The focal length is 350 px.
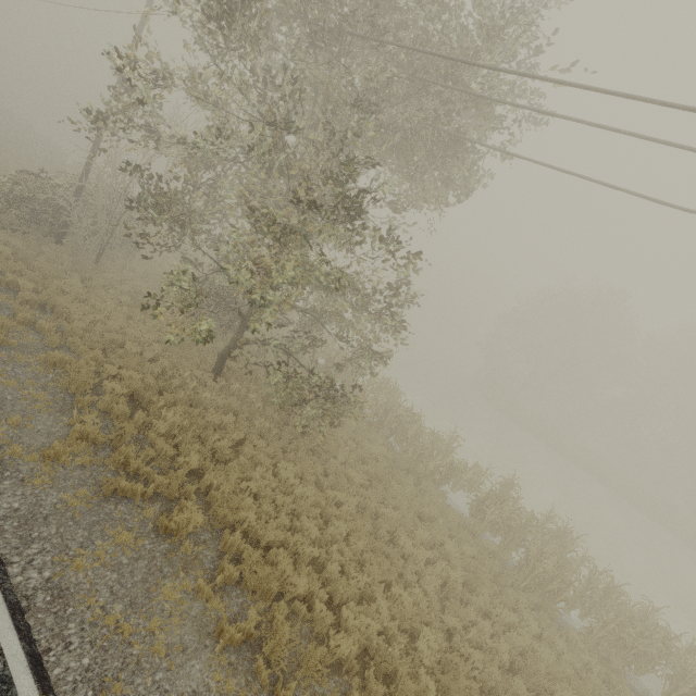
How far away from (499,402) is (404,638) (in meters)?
32.8

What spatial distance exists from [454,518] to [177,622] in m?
9.45

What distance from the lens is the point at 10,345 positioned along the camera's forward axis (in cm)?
951

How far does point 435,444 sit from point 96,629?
12884mm

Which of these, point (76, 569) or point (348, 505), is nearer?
point (76, 569)

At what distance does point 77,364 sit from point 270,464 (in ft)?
20.1

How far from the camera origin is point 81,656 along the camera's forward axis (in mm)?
4898

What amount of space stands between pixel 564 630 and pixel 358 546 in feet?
24.0

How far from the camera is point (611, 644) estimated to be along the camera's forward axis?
10.6 m

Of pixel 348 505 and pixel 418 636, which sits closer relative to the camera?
pixel 418 636

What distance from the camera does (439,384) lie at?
33875 millimetres

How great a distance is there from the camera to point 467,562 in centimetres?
1091

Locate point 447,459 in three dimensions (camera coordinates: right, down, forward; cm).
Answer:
(438, 490, 1531)

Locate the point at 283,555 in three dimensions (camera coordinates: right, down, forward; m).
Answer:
(-1.38, 4.40, 7.40)

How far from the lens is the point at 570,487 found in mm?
25562

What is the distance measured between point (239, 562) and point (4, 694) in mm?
3687

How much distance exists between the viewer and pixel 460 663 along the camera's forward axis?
7445mm

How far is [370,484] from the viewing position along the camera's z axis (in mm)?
12492

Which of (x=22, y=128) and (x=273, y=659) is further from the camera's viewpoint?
(x=22, y=128)

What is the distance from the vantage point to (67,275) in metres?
14.8

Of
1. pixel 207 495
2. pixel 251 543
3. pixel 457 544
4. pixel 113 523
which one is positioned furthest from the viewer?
pixel 457 544

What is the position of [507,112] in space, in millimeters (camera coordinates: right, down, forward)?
(4131, -6105, 9023)

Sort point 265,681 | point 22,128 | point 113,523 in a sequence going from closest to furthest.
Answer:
point 265,681, point 113,523, point 22,128
